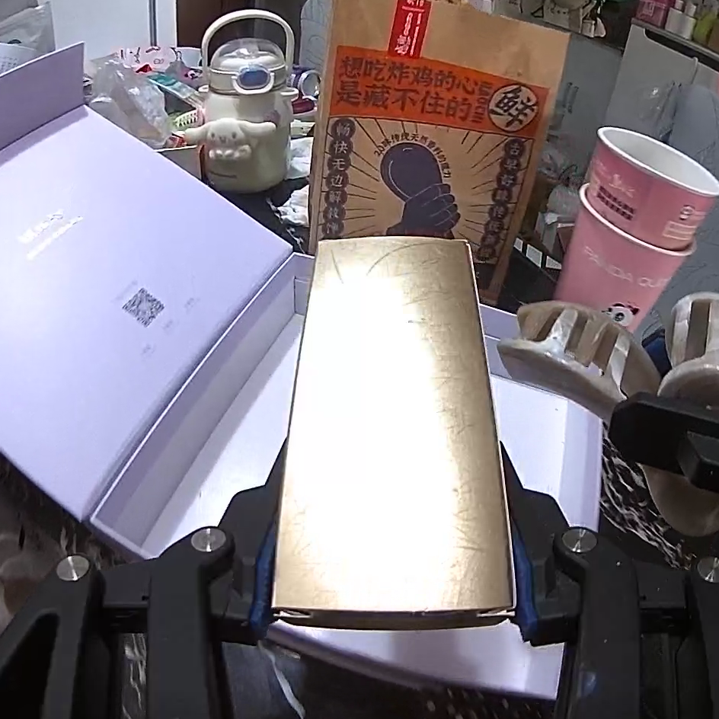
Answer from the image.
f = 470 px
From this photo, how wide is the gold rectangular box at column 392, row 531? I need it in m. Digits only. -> 0.043
